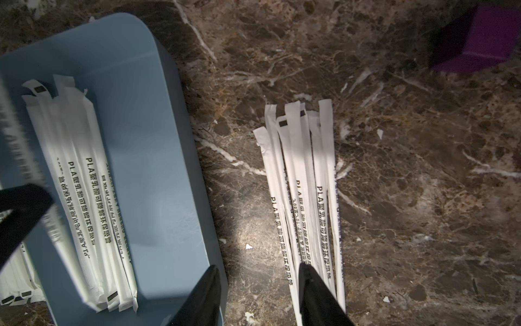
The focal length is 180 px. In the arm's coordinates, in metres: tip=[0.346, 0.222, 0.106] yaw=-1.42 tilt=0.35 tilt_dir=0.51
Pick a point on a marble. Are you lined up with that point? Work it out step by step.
Marble: at (431, 185)
Where the gripper would land: (270, 207)
Offset right in the image ≈ 0.144 m
Offset up in the image ≈ 0.028 m
Image right, in the arm's axes = (cos(yaw), sin(yaw)) = (cos(-1.42), sin(-1.42)) = (0.150, -0.989)
Image up, in the arm's axes = (-sin(yaw), cos(yaw)) = (0.989, 0.150)
Move = offset right * image right + offset up * image up = 0.144 * (0.150, -0.989) + 0.028 * (0.989, 0.150) = (0.049, -0.138) m
Target = tip + move = (0.346, 0.222) + (0.049, -0.138) = (0.395, 0.084) m
Length of the move = sqrt(0.049^2 + (-0.138)^2) = 0.146 m
Lined up (within 0.02 m)? 0.146 >= 0.02, so no
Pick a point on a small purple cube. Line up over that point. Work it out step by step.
Small purple cube: at (475, 31)
Where the gripper would land: (270, 207)
Offset right in the image ≈ 0.134 m
Offset up in the image ≈ 0.130 m
Image right, in the arm's axes = (cos(yaw), sin(yaw)) = (cos(-1.42), sin(-1.42)) = (0.150, -0.989)
Image up, in the arm's axes = (-sin(yaw), cos(yaw)) = (0.989, 0.150)
Move = offset right * image right + offset up * image up = 0.134 * (0.150, -0.989) + 0.130 * (0.989, 0.150) = (0.149, -0.113) m
Target = tip + move = (0.346, 0.222) + (0.149, -0.113) = (0.495, 0.109) m
Length of the move = sqrt(0.149^2 + (-0.113)^2) = 0.187 m
Lined up before the move (within 0.02 m)? 0.187 >= 0.02, so no
